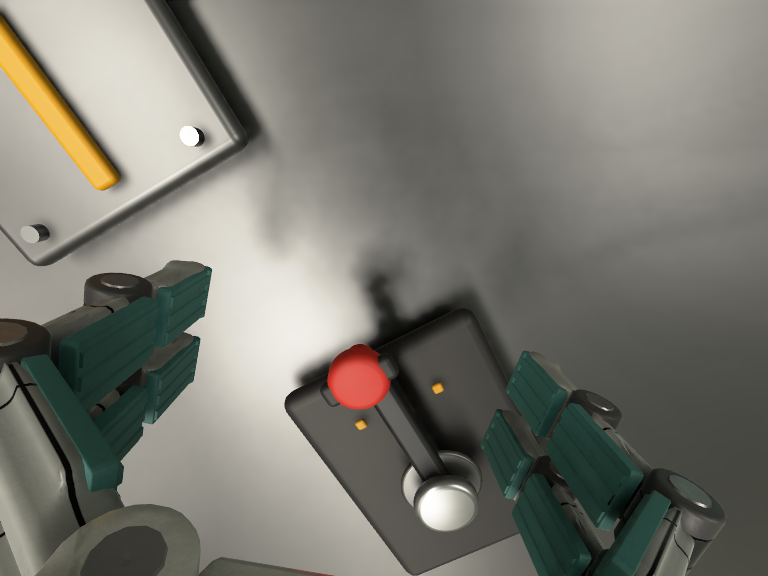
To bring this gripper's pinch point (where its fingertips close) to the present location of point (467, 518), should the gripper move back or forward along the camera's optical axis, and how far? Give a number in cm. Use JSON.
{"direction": "forward", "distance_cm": 5.6}

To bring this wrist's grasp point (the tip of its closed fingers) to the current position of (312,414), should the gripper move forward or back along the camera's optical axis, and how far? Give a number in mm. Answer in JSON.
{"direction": "forward", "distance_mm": 68}

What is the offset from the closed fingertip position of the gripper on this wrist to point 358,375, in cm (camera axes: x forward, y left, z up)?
(1.4, 0.1, -0.8)

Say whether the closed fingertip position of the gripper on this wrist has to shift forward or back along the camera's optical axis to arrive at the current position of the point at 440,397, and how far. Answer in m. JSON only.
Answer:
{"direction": "forward", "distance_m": 0.068}

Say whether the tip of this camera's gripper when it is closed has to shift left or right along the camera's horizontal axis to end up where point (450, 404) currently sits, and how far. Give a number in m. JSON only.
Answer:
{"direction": "right", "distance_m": 0.048}

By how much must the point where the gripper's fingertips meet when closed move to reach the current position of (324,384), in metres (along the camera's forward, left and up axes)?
(0.019, 0.017, -0.013)

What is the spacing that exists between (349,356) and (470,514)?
120 millimetres

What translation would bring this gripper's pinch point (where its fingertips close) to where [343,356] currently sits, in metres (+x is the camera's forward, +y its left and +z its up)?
(0.015, 0.008, 0.000)

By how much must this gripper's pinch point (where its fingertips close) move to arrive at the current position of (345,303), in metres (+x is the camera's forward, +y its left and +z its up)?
(0.072, 0.013, 0.021)

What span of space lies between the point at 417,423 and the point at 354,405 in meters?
0.050

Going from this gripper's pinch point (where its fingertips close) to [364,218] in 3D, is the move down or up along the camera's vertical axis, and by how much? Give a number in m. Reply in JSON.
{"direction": "up", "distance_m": 0.068}

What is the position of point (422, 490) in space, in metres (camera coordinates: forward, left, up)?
(0.198, -0.021, -0.108)

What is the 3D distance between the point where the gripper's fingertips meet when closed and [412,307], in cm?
8.1

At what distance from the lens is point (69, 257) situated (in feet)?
0.663

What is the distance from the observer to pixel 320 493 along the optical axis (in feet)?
0.858

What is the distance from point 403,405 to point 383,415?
0.012 m

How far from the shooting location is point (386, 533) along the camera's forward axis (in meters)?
0.245

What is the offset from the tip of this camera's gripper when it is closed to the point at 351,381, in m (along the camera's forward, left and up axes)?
(0.015, 0.004, -0.010)

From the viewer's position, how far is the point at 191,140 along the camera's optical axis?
0.530 feet

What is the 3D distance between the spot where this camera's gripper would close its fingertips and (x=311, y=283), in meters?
0.081
